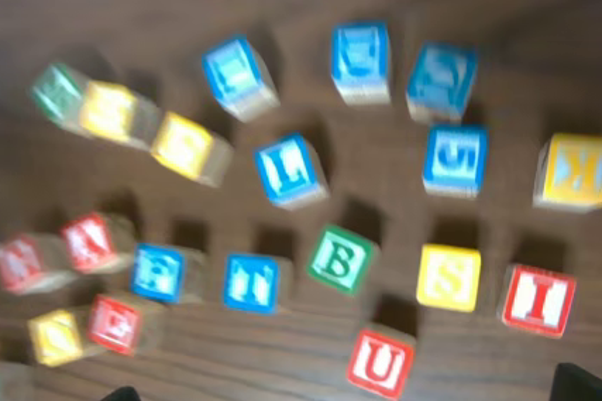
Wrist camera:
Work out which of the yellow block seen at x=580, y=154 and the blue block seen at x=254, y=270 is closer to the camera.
the yellow block
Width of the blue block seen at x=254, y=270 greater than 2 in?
no
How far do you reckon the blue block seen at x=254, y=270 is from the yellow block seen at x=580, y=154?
roughly 7.2 in
